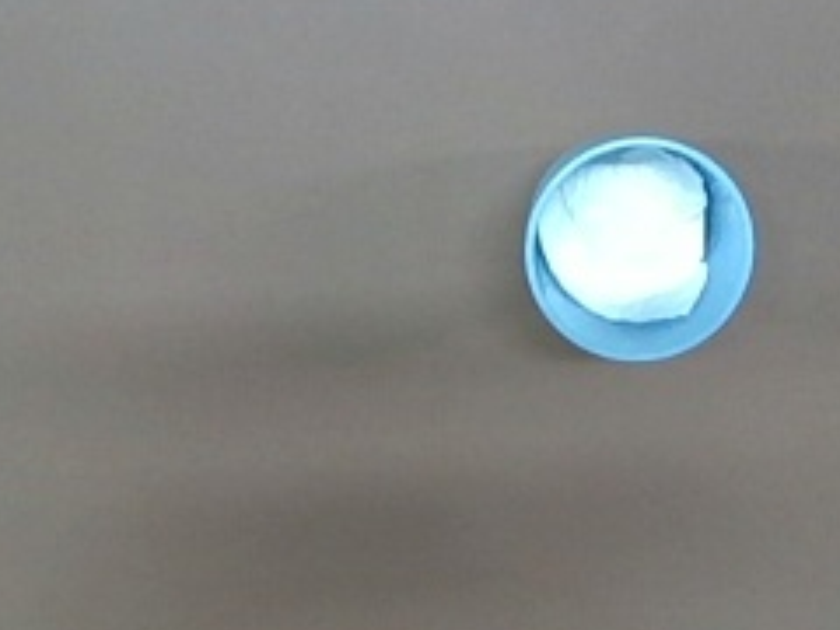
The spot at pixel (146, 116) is 0.000 metres above the table.
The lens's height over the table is 0.564 metres.
